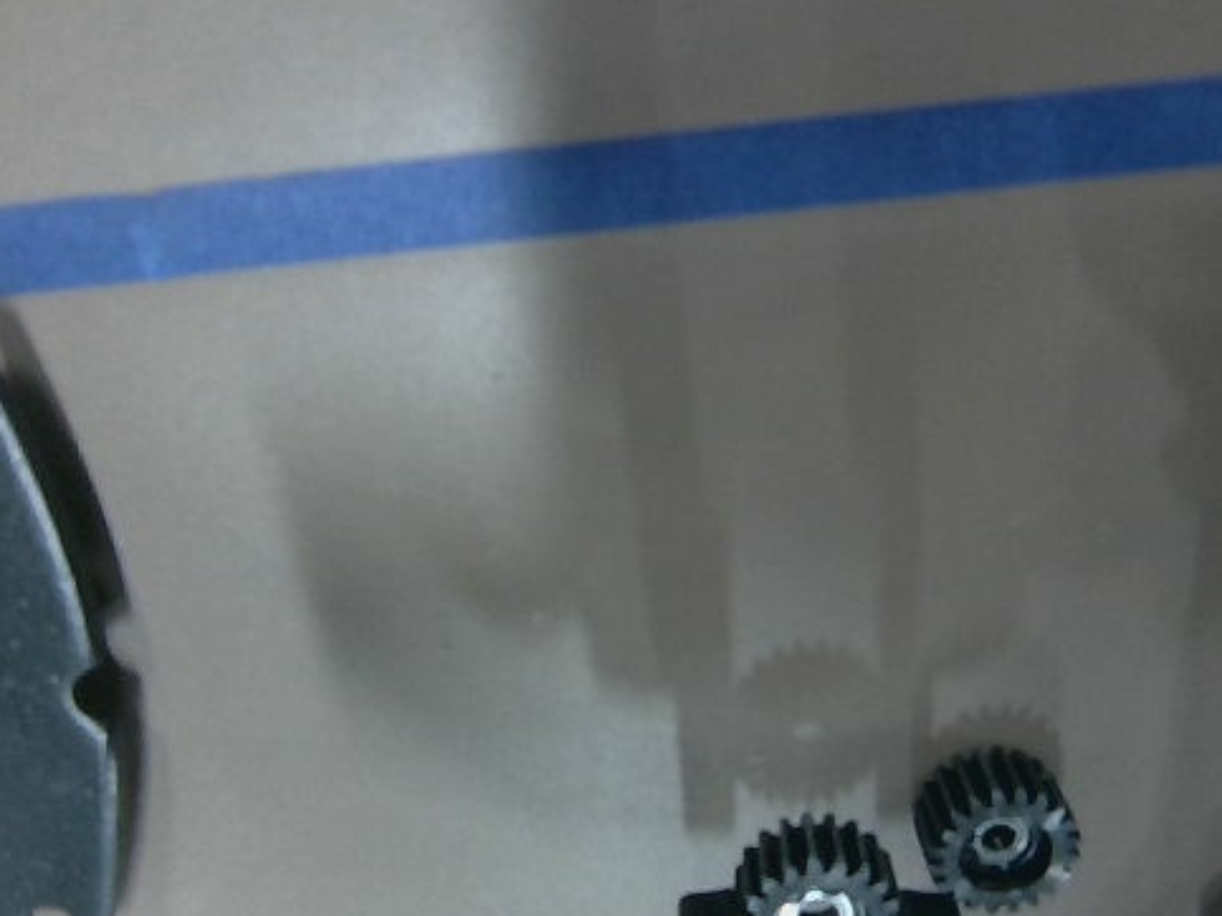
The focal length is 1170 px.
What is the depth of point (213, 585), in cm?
15.1
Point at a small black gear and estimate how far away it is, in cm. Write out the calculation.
Pixel: (998, 826)
Edges: (968, 755), (1024, 904)
Size in the image = sqrt((1024 - 968)**2 + (904 - 755)**2) = 159 px
True size ~ 2.2 cm
Depth = focal length * true size / size in the image = 1170 * 2.2 / 159 = 16.2 cm
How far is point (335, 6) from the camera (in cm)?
12.5
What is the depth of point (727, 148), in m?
0.133
